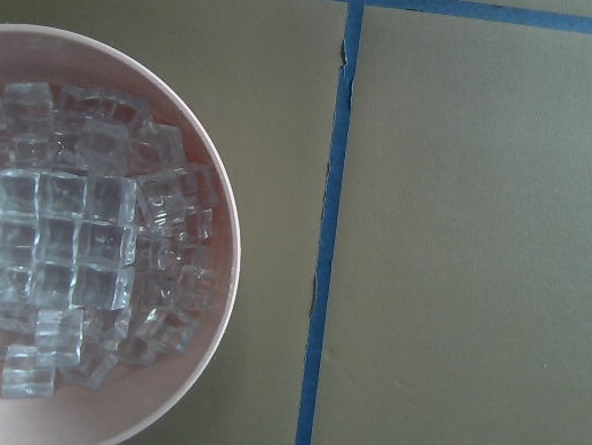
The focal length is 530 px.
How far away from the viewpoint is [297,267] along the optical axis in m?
0.341

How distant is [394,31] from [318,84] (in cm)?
5.9

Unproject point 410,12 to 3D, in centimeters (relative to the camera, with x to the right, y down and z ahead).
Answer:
(7.2, -13.2, 32.5)

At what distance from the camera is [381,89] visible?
330 millimetres

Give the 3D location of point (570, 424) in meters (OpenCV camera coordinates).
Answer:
(0.182, 0.134, 0.346)

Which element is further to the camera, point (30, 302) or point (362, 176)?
point (362, 176)

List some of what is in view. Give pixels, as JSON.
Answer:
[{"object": "pink bowl", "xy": [228, 238]}]

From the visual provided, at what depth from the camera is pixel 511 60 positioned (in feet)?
1.068

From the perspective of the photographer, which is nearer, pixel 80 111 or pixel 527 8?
pixel 80 111

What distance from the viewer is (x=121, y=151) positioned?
287mm

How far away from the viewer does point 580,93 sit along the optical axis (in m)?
0.326

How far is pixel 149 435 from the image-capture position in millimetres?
354

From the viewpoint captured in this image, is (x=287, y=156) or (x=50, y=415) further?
(x=287, y=156)

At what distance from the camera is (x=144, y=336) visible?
298mm

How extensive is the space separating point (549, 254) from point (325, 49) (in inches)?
7.70

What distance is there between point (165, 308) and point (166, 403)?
0.059m

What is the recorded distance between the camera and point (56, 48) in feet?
0.831

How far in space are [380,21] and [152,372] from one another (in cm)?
24.7
